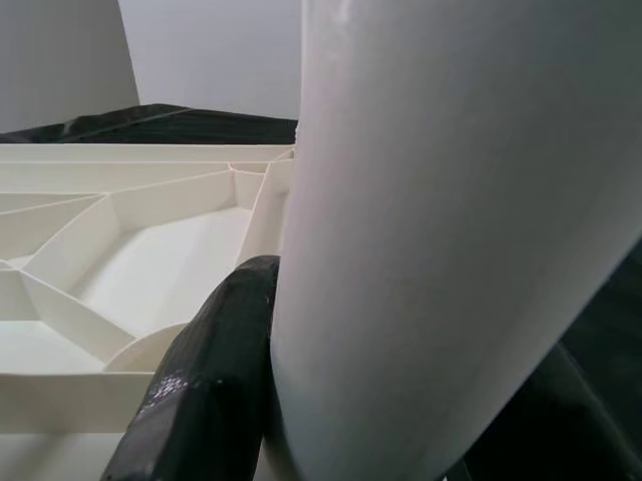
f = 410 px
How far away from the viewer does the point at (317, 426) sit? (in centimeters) Around 5.7 cm.
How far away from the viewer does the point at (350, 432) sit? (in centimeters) Around 5.6 cm.
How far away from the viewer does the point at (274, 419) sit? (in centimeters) Around 6.2 cm.
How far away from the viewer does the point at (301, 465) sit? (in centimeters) Around 6.1 cm.
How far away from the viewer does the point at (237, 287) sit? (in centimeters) Around 6.9 cm.
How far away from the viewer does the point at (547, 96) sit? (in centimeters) Around 4.4 cm.
